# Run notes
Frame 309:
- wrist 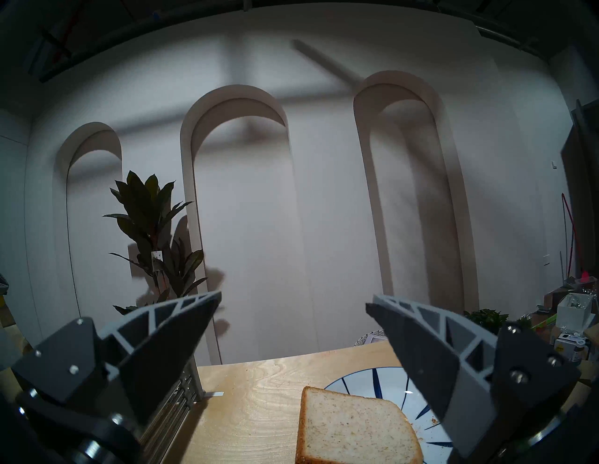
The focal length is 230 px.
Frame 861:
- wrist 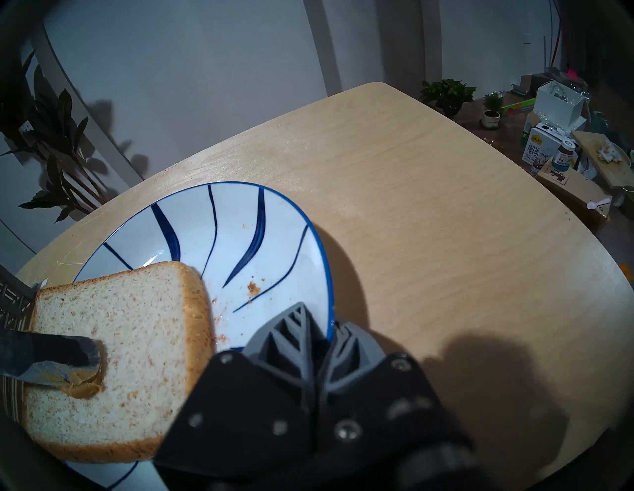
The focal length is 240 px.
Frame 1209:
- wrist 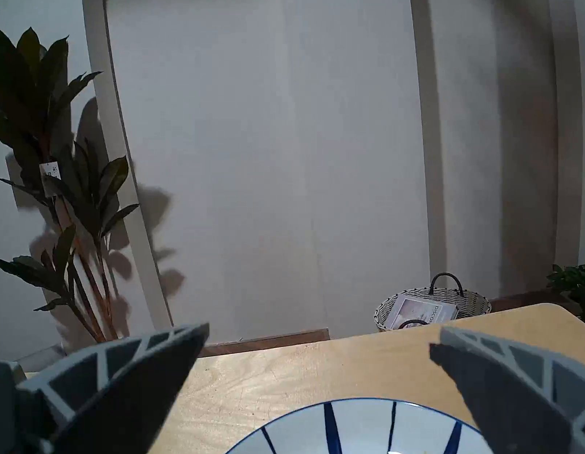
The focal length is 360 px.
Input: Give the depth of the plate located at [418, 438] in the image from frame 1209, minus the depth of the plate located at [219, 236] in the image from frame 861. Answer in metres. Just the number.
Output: 0.06
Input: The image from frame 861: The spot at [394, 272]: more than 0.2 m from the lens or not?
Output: No.
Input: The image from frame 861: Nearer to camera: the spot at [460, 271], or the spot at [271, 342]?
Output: spot at [271, 342]
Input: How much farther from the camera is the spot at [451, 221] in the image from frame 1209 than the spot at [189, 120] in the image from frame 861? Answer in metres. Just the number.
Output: 0.35
